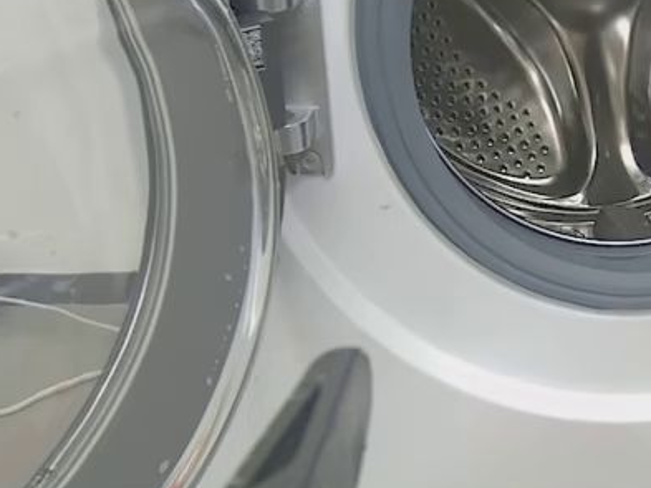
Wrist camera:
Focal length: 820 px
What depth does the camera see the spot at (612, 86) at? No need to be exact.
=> In this image, the depth of the spot at (612, 86) is roughly 82 centimeters.
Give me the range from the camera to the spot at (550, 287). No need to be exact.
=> The spot at (550, 287) is at a depth of 51 centimeters.
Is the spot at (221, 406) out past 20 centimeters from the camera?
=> Yes
